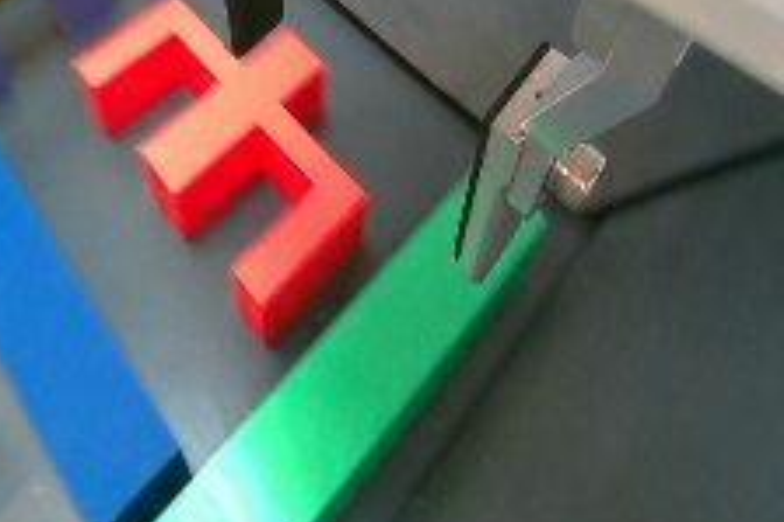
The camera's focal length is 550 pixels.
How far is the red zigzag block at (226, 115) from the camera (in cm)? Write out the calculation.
True size ≈ 16.1 cm
Opposite edges: (148, 10), (338, 266)
Apparent size = √((338 − 148)² + (266 − 10)²) = 319 px
Depth = focal length × true size / apparent size = 550 × 16.1 / 319 = 27.8 cm
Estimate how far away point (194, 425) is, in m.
0.244
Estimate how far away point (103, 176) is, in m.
0.303
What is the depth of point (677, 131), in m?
0.270
